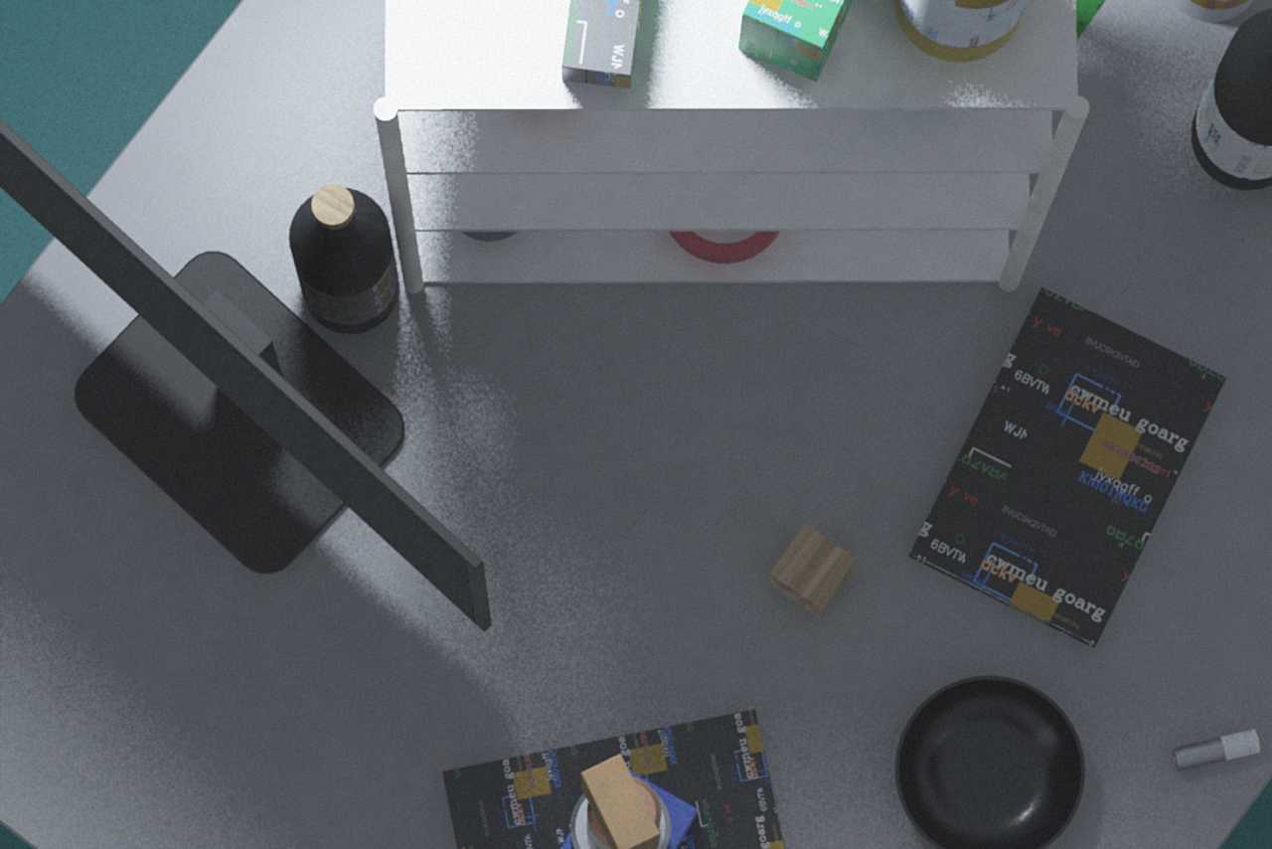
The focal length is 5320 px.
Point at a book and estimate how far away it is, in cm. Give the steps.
Position in the image: (1067, 467)
Edges: (1001, 601), (1133, 332)
Apparent size = sqrt((1133 - 1001)^2 + (601 - 332)^2) = 300 px
Physical size: about 23.5 cm
Distance = focal length * physical size / apparent size = 5320 * 23.5 / 300 = 416.7 cm
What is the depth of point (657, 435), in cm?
411.9
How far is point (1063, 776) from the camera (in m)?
4.060
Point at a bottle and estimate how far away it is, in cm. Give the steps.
Position in the image: (345, 259)
Edges: (297, 271), (393, 246)
Apparent size = sqrt((393 - 297)^2 + (271 - 246)^2) = 99 px
Physical size: about 7.4 cm
Distance = focal length * physical size / apparent size = 5320 * 7.4 / 99 = 397.7 cm
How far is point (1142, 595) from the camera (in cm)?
410.1
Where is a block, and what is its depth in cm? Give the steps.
Position in the image: (811, 570)
Edges: (792, 598), (831, 541)
Apparent size = sqrt((831 - 792)^2 + (598 - 541)^2) = 69 px
Physical size: about 5.2 cm
Distance = focal length * physical size / apparent size = 5320 * 5.2 / 69 = 400.9 cm
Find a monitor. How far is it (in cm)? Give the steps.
Position in the image: (233, 407)
Edges: (149, 477), (296, 316)
Apparent size = sqrt((296 - 149)^2 + (477 - 316)^2) = 218 px
Physical size: about 16.9 cm
Distance = focal length * physical size / apparent size = 5320 * 16.9 / 218 = 412.4 cm
